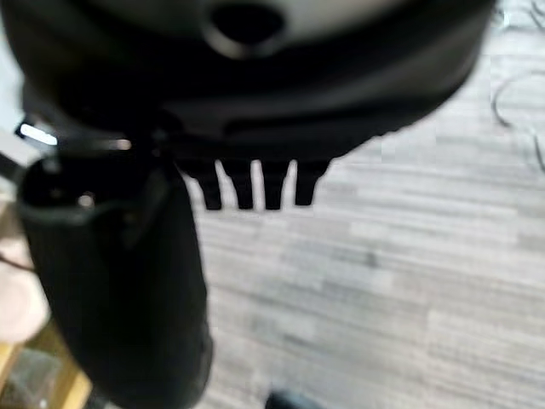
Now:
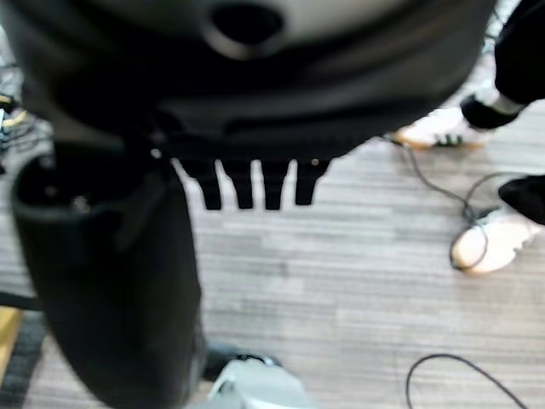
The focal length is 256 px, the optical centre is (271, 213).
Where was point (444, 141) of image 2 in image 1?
out of view
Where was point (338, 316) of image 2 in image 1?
[430, 318]
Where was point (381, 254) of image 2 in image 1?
[496, 260]
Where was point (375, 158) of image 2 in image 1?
[500, 149]
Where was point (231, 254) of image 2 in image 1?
[318, 235]
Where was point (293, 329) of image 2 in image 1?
[376, 320]
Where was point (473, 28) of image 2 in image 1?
on the gripper
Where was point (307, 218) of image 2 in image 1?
[406, 210]
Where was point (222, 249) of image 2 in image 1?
[311, 229]
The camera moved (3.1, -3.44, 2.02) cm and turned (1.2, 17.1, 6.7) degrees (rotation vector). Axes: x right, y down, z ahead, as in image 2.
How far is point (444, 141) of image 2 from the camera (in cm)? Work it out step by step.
In image 1: out of view, so can't triangulate
Estimated depth ≈ 74.7 cm
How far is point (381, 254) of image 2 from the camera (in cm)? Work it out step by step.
In image 1: (496, 260)
Lens distortion: small
Without the rotation = (496, 260) rotated by (-1.2, -17.1, -6.7) degrees = (390, 239)
Parallax in y = 239 - 254 = -15 px
Pixels from centre = 239 - 213 = 26 px
Depth = (focal length * move down - pixels from centre * move ahead) / parallax = (256 * (-3.44) - 26 * 2.02) / (-15) = (-880.64 - 52.52) / (-15) = -933.16 / (-15) = 62.2 cm
